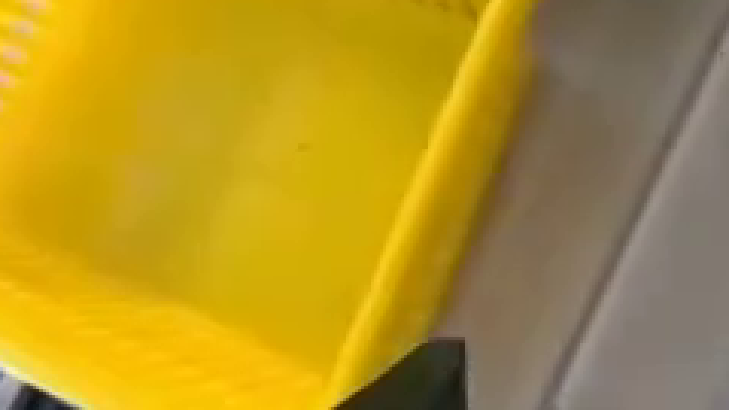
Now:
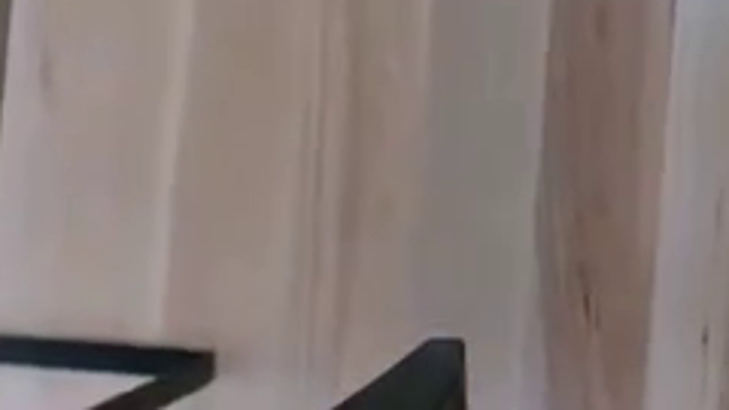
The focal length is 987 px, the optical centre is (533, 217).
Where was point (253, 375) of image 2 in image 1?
out of view
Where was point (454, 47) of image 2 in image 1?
out of view
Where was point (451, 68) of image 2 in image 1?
out of view
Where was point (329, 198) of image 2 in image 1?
out of view
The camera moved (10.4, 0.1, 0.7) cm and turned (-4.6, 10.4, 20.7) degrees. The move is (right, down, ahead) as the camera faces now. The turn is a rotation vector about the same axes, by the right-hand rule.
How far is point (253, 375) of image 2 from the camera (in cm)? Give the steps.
In image 1: out of view, so can't triangulate
Depth ≈ 36.1 cm
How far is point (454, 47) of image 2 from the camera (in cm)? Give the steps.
In image 1: out of view, so can't triangulate
Depth ≈ 35.9 cm
